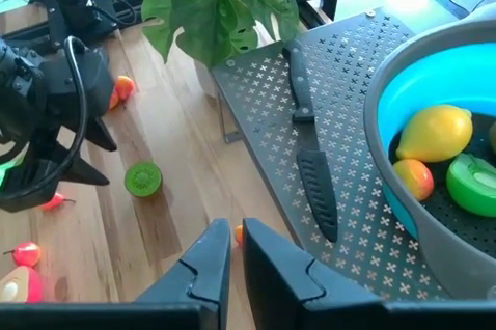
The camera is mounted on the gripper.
To tow the small orange-red fruit located at (414,180) over to the leafy plant located at (222,16), which way should the robot drag it, right or left?
Left
When passing the black-handled knife located at (310,156) over to the slice located at (143,180), does the object travel rightward in the photo?
No
Moving sideways at a steady speed, the slice located at (143,180) would exit the picture slowest by heading which way, left or right?
Right
In a mirrored copy of this image, which would be further right, the small orange-red fruit located at (414,180) or the leafy plant located at (222,16)?
The leafy plant
